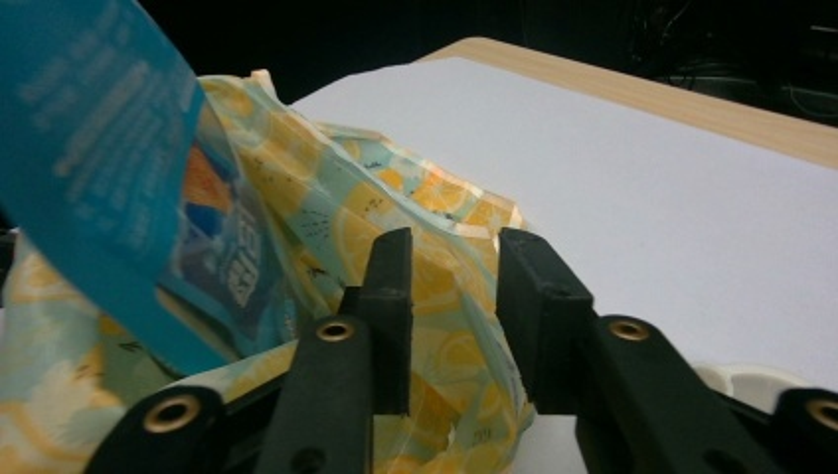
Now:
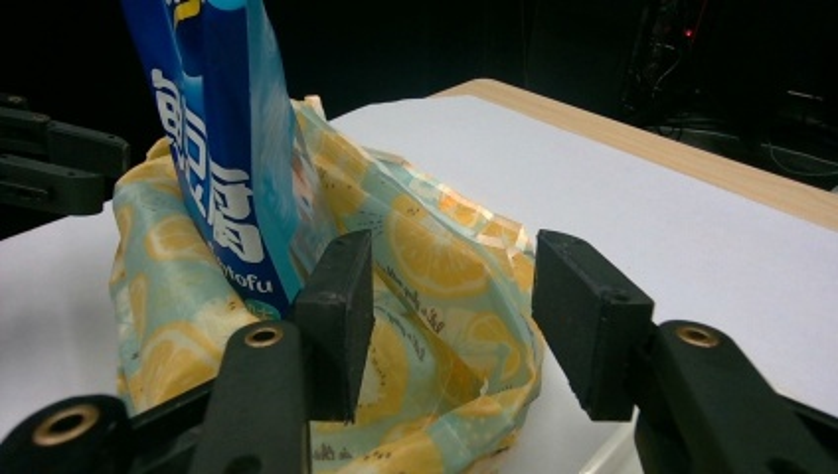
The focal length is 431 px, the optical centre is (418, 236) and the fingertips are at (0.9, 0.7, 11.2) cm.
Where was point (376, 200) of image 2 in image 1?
[324, 194]
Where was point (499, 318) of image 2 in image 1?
[476, 339]
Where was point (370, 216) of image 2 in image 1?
[314, 215]
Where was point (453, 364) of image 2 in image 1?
[425, 392]
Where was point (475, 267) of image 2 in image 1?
[444, 277]
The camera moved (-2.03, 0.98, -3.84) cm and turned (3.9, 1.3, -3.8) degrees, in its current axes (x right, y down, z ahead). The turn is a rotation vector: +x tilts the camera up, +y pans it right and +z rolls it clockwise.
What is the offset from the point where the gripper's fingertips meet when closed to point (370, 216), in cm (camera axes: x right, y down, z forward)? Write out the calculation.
Same point in image 1: (314, 215)
Lens distortion: small
Without the rotation = (314, 215) rotated by (-3.9, -1.3, 3.8) degrees = (304, 237)
Shift in x = 304 - 370 = -66 px
Pixels from centre = 304 - 418 = -114 px
Depth = (focal length * move right - pixels from centre * move ahead) / shift = (431 * (-2.03) - (-114) * (-3.84)) / (-66) = (-874.93 - 437.76) / (-66) = -1312.69 / (-66) = 19.9 cm
Right of the camera = (x - centre x) * depth / focal length = (370 - 418) * 19.9 / 431 = -2.2 cm
Down from the camera = (y - centre y) * depth / focal length = (216 - 236) * 19.9 / 431 = -0.9 cm
From the fingertips = (right, down, depth) - fingertips = (-2.2, -0.9, 19.9) - (0.9, 0.7, 11.2) = (-3.1, -1.6, 8.7) cm
Is that point where the fingertips would close? no
